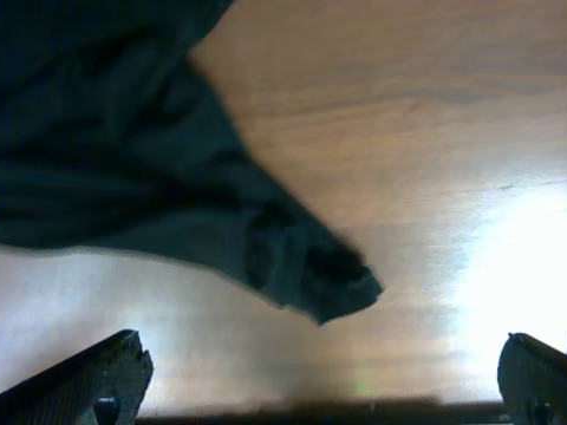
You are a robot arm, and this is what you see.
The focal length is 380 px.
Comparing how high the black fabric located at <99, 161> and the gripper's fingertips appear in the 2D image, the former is higher.
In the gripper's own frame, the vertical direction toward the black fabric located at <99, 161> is down.
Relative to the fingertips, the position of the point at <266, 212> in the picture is higher.
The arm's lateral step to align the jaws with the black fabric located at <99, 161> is 20.9 centimeters to the left.
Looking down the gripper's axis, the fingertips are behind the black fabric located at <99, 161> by 26.6 centimeters.
